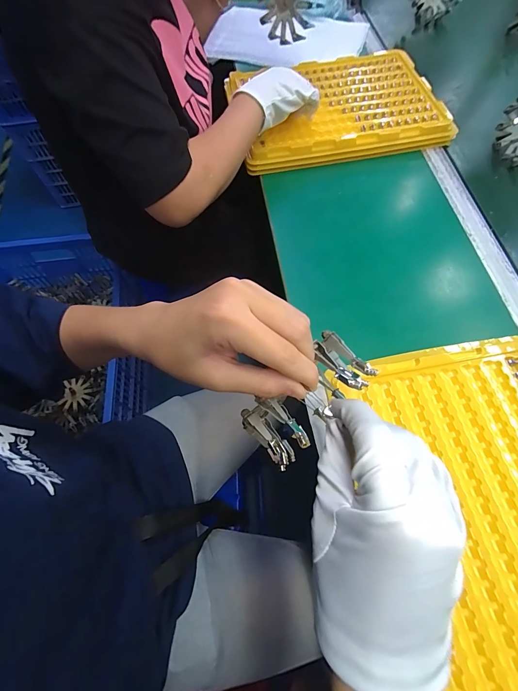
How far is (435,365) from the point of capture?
374 mm

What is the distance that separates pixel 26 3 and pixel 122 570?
604 mm

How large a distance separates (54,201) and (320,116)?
1498mm

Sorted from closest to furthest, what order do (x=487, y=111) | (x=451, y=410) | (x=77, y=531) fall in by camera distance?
(x=77, y=531), (x=451, y=410), (x=487, y=111)

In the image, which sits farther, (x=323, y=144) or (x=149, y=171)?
(x=323, y=144)

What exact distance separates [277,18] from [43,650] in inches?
34.00

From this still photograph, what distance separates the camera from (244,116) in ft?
1.450

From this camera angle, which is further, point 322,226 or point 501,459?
point 322,226

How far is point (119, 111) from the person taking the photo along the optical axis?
0.367 meters

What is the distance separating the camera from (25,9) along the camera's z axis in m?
0.353

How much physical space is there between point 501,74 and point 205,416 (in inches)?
38.89

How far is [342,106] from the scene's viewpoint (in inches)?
22.92

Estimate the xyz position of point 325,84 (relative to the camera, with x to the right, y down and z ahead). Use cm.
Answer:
(12.8, -50.6, 61.8)

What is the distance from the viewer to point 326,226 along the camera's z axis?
20.05 inches

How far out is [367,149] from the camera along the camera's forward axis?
1.803 ft

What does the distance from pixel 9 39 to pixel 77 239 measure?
0.658 metres

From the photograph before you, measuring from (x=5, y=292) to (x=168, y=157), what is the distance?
0.805 ft

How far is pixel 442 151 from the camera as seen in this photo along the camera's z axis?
0.570 m

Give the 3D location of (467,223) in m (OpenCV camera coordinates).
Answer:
(0.327, -0.191, 0.500)

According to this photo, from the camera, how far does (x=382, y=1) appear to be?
3.619 ft

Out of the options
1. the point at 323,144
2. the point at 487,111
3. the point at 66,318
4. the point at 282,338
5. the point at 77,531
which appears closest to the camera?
the point at 282,338

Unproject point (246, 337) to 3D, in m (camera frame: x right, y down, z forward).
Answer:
(-0.007, -0.004, 0.181)

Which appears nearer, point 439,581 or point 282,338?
point 439,581
